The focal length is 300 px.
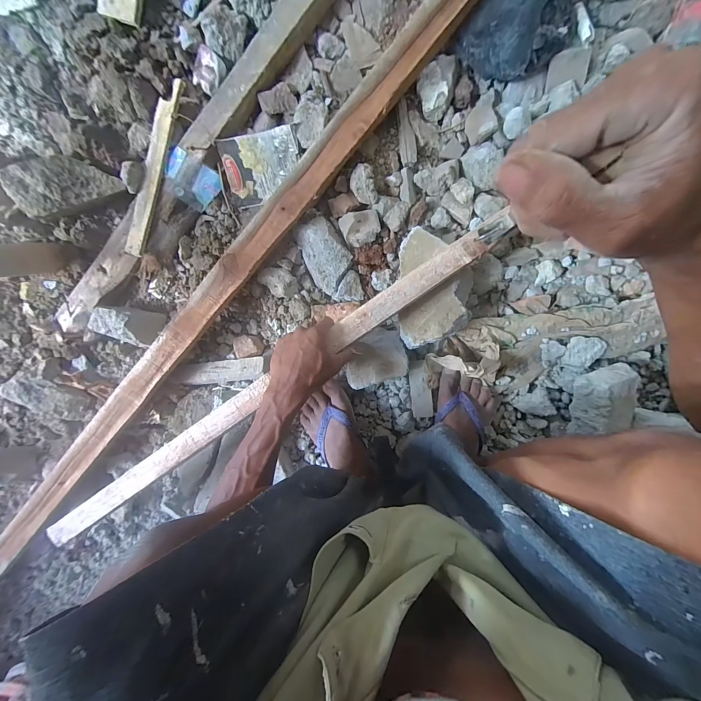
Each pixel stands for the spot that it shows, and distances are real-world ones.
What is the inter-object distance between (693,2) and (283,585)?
3.158ft

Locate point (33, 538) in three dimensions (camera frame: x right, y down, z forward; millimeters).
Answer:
(-736, 436, 690)

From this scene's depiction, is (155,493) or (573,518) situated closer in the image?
(573,518)

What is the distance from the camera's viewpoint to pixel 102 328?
1.877ft

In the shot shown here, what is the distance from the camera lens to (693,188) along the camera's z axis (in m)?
0.131

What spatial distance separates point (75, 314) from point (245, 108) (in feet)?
1.699

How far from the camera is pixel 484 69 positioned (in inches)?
19.39

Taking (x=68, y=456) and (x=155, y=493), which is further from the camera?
(x=155, y=493)

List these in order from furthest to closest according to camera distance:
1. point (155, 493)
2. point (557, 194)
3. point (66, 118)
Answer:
point (155, 493) → point (66, 118) → point (557, 194)

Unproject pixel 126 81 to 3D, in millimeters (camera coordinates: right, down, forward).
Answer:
(-361, -434, 480)

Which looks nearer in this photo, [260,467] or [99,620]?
[99,620]

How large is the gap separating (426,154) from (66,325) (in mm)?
780

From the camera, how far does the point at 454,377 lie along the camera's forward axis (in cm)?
57.0

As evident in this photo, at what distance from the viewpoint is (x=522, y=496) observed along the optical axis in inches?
9.58

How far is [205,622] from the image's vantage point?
0.576 ft

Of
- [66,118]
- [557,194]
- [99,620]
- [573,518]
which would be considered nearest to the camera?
[557,194]

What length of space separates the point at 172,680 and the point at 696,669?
24.1cm

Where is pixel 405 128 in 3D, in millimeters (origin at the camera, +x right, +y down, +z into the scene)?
(96, -389, 522)

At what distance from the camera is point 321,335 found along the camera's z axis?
0.435 m

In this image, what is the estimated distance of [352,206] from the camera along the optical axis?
1.768 feet

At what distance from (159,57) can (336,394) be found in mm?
652

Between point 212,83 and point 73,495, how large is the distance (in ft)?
2.865

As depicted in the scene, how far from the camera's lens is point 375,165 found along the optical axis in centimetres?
54.0
